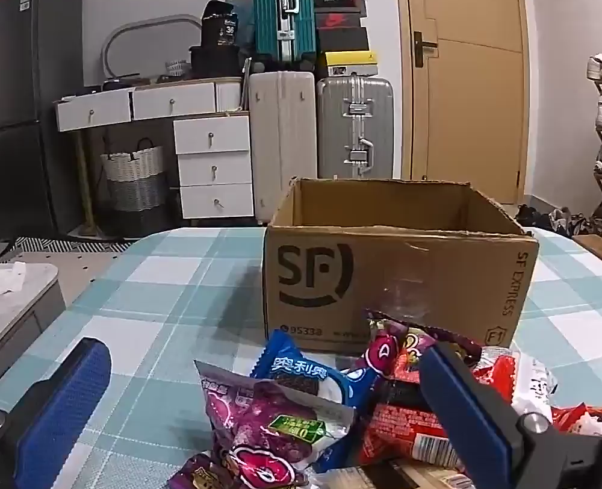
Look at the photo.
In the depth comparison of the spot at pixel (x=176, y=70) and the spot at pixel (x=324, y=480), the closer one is the spot at pixel (x=324, y=480).
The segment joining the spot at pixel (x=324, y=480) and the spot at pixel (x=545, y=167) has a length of 8.5 feet.
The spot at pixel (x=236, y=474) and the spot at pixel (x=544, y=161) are 8.7 feet apart.
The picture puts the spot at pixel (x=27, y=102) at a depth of 4.6 feet.
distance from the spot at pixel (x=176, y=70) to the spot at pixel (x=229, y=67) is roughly 1.2 feet
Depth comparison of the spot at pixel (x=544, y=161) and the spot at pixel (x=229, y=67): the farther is the spot at pixel (x=544, y=161).
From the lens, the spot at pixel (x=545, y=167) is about 6.8 feet away.
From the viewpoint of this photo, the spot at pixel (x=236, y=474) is 0.4 feet away.
